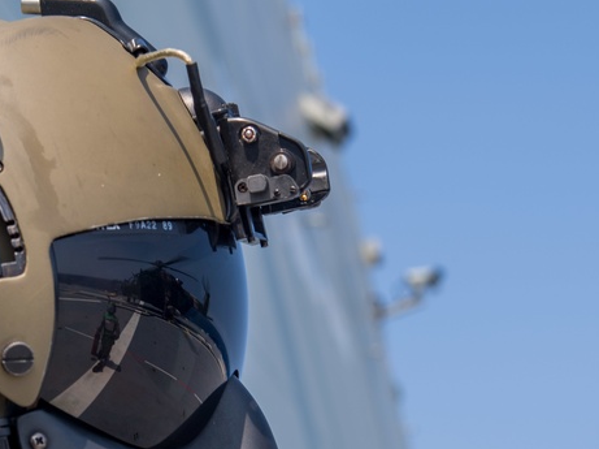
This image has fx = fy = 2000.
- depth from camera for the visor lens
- About 850 mm.
